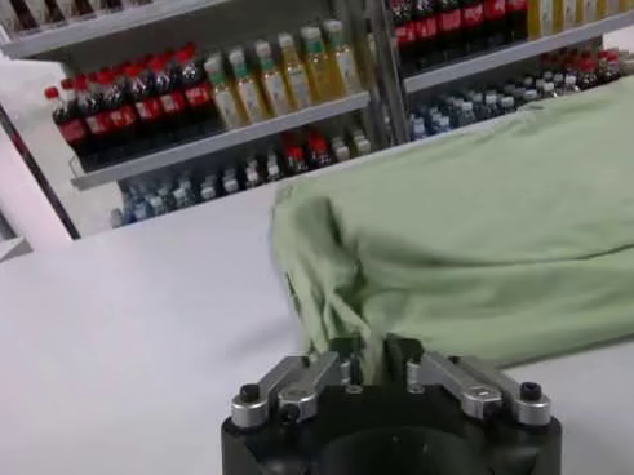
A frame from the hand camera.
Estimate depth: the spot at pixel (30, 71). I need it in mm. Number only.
1378
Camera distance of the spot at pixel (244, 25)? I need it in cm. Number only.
144.1
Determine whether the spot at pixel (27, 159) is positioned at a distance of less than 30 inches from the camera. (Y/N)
N
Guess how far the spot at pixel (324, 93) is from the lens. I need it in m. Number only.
1.279
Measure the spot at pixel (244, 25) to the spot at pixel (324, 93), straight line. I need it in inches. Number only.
16.3
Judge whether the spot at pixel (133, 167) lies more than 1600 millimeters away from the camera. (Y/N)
N
